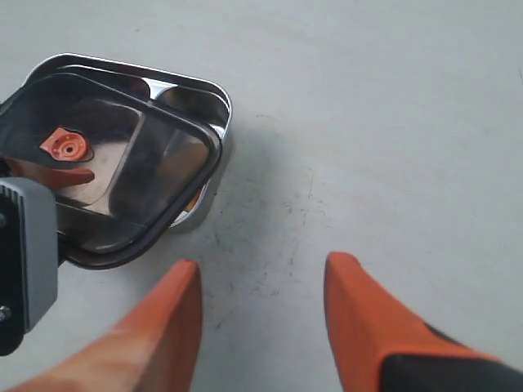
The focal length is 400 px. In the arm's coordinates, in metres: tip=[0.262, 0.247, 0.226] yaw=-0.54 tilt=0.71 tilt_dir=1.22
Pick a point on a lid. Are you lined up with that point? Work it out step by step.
Lid: at (139, 181)
Where the gripper would land if lowered straight down: (298, 311)
Gap right in the image ≈ -0.125 m
Gap up in the image ≈ 0.098 m
Image right, in the arm's axes = (cos(yaw), sin(yaw)) = (cos(-0.54), sin(-0.54)) = (0.858, -0.514)
Image up, in the arm's axes = (-sin(yaw), cos(yaw)) = (0.514, 0.858)
Move = gap right × image right + gap up × image up = -0.125 × (0.858, -0.514) + 0.098 × (0.514, 0.858) = (-0.057, 0.148) m
Goal = tip + move = (0.262, 0.247) + (-0.057, 0.148) = (0.205, 0.395) m
Length of the move = √((-0.057)² + 0.148²) = 0.159 m
Lined up (within 0.02 m)? 0.159 ≥ 0.02, so no
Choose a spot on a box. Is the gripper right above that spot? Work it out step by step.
Box: at (192, 86)
Where the gripper would land if lowered straight down: (298, 311)
Gap right in the image ≈ -0.094 m
Gap up in the image ≈ 0.197 m
Image right, in the arm's axes = (cos(yaw), sin(yaw)) = (cos(-0.54), sin(-0.54)) = (0.858, -0.514)
Image up, in the arm's axes = (-sin(yaw), cos(yaw)) = (0.514, 0.858)
Move = gap right × image right + gap up × image up = -0.094 × (0.858, -0.514) + 0.197 × (0.514, 0.858) = (0.021, 0.217) m
Goal = tip + move = (0.262, 0.247) + (0.021, 0.217) = (0.283, 0.464) m
Length of the move = √(0.021² + 0.217²) = 0.218 m
Lined up (within 0.02 m)? 0.218 ≥ 0.02, so no
